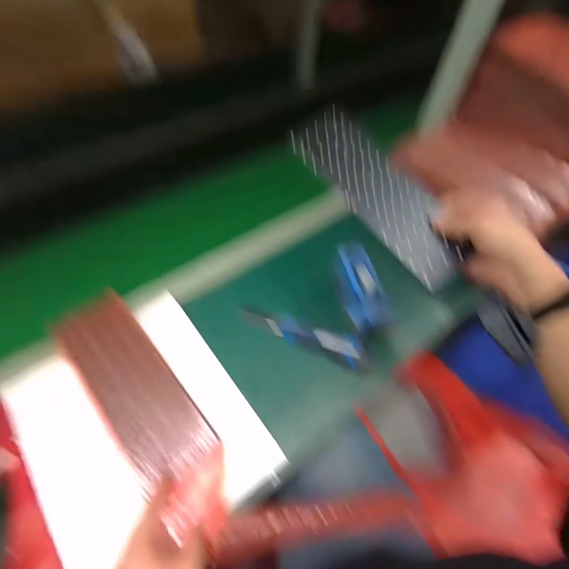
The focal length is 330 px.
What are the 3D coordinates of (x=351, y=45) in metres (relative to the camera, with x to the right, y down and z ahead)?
(0.246, -0.882, 1.202)

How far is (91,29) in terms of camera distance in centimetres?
134.4

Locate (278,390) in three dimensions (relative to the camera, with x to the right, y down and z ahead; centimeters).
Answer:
(-0.9, 16.0, 49.1)

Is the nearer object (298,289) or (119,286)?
(298,289)

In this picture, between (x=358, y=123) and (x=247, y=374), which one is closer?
(x=247, y=374)

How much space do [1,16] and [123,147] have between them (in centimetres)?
119.2

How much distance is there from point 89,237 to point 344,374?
1.682ft

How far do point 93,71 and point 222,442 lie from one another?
1675 millimetres

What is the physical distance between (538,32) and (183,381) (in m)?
1.494

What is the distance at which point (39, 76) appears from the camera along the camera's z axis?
132.3cm

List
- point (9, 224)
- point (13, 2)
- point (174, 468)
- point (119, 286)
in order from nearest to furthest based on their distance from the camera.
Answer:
point (174, 468) → point (119, 286) → point (9, 224) → point (13, 2)

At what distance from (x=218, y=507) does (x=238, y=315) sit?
25.4 cm

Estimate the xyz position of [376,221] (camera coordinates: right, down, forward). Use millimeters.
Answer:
(116, -79, 412)

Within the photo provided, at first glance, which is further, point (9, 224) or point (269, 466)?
point (9, 224)

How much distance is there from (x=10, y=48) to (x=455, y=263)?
175.3cm

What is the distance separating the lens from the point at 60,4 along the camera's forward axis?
1.277 metres

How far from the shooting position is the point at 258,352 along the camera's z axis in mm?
506

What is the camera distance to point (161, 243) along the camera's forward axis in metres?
0.661

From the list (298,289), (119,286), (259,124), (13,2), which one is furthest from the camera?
(13,2)

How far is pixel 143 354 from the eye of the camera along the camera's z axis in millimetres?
469

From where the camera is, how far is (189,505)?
14.69 inches

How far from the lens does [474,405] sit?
1.029m

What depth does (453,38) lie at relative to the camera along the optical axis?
0.619 metres
